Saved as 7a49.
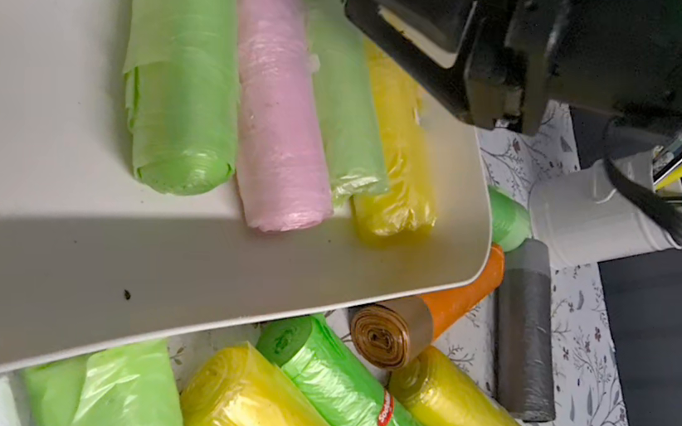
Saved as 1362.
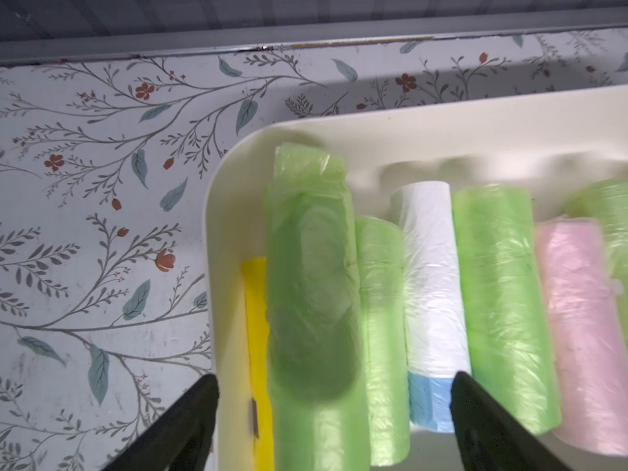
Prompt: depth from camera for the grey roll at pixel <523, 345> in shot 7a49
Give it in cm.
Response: 47.5

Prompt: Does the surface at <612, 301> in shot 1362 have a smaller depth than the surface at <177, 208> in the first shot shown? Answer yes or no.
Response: Yes.

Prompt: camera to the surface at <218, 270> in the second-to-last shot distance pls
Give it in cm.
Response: 29.8

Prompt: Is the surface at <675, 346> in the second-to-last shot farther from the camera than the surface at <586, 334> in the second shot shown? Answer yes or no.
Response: Yes.

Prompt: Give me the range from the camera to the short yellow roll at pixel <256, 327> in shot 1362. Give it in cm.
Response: 17.2

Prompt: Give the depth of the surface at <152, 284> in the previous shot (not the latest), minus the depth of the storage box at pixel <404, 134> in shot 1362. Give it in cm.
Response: 9.6

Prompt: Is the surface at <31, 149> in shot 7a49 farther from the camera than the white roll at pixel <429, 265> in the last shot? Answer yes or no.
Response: Yes.

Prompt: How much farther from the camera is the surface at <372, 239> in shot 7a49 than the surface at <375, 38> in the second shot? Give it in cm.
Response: 12.3

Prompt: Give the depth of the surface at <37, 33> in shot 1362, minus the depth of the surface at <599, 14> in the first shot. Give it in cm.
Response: 9.3

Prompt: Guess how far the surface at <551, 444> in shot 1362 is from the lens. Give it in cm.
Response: 18.0

